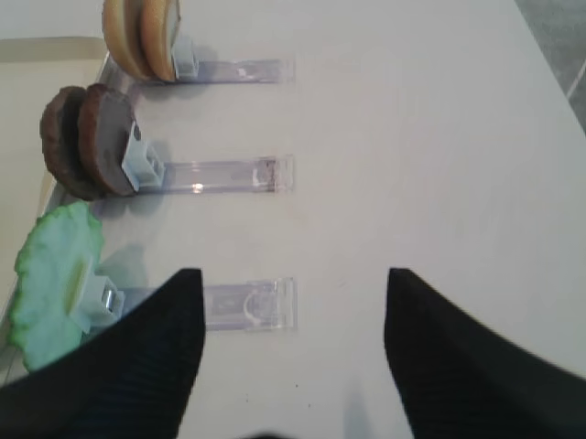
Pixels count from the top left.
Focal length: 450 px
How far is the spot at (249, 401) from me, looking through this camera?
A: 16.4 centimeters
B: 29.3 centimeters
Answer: B
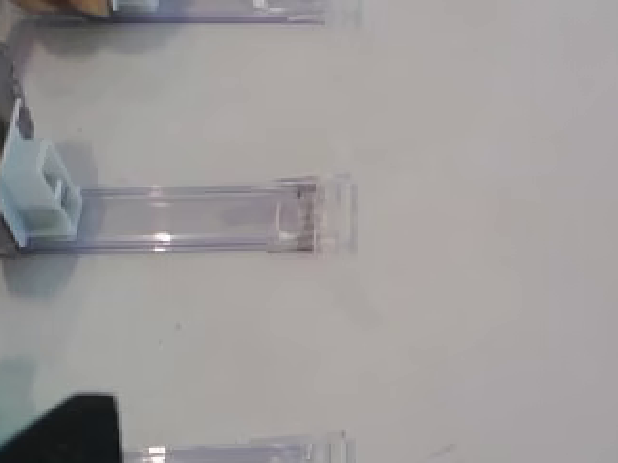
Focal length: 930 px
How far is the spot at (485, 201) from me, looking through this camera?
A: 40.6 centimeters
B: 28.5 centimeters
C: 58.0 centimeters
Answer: A
